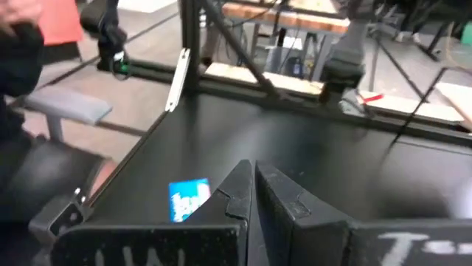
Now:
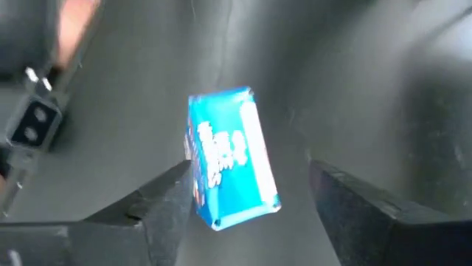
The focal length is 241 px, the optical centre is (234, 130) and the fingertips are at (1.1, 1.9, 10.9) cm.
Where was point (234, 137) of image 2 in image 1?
[192, 199]
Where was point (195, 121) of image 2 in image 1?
[171, 194]
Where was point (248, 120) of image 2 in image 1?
[202, 191]
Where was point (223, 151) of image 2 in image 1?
[185, 205]
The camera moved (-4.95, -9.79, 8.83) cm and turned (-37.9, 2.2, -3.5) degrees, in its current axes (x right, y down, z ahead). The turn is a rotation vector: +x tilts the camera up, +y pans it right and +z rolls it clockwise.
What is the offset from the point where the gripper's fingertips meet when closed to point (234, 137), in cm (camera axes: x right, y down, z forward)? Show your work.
Same point in image 1: (192, 199)
Lens distortion: small
Corrected for the turn = (192, 199) rotated by (37.9, -2.2, 3.5) degrees = (181, 30)
Disparity in y = 30 - 137 = -107 px
Pixels from centre = 30 - 130 = -100 px
Depth = (focal length * move down - pixels from centre * move ahead) / disparity = (241 * (-9.79) - (-100) * 8.83) / (-107) = (-2359.39 - (-883)) / (-107) = -1476.39 / (-107) = 13.8 cm
Right of the camera = (x - centre x) * depth / focal length = (234 - 234) * 13.8 / 241 = 0.0 cm
Down from the camera = (y - centre y) * depth / focal length = (137 - 130) * 13.8 / 241 = 0.4 cm
Offset = (right, down, depth) - fingertips = (0.0, 0.4, 13.8) - (1.1, 1.9, 10.9) = (-1.1, -1.5, 2.9) cm
Between the fingers? no
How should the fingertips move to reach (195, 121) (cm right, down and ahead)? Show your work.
Same point in image 1: (171, 194)
Lens distortion: small
Corrected for the turn = (171, 194) rotated by (37.9, -2.2, 3.5) degrees = (158, 23)
Disparity in y = 23 - 121 = -98 px
Pixels from centre = 23 - 130 = -107 px
Depth = (focal length * move down - pixels from centre * move ahead) / disparity = (241 * (-9.79) - (-107) * 8.83) / (-98) = (-2359.39 - (-944.81)) / (-98) = -1414.58 / (-98) = 14.4 cm
Right of the camera = (x - centre x) * depth / focal length = (195 - 234) * 14.4 / 241 = -2.3 cm
Down from the camera = (y - centre y) * depth / focal length = (121 - 130) * 14.4 / 241 = -0.5 cm
Offset = (right, down, depth) - fingertips = (-2.3, -0.5, 14.4) - (1.1, 1.9, 10.9) = (-3.4, -2.4, 3.5) cm
Between the fingers? no
